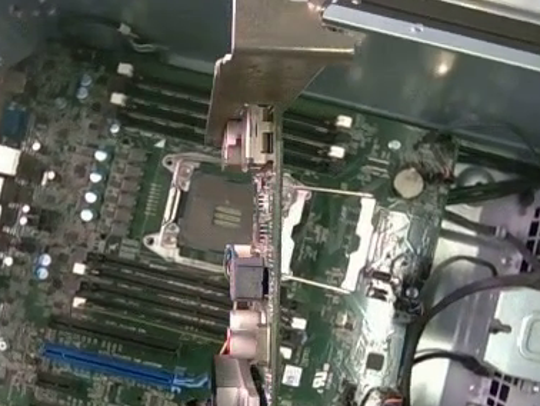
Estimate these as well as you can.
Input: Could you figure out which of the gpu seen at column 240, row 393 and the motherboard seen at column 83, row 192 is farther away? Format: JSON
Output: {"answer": "motherboard"}
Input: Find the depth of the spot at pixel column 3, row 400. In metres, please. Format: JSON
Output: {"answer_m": 0.359}
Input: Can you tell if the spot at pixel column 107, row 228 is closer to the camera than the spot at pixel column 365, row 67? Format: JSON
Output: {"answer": false}
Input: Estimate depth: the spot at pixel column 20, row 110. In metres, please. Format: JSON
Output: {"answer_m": 0.372}
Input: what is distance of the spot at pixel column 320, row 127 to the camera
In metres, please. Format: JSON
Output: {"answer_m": 0.389}
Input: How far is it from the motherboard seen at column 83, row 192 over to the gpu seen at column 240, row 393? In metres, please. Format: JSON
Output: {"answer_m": 0.275}
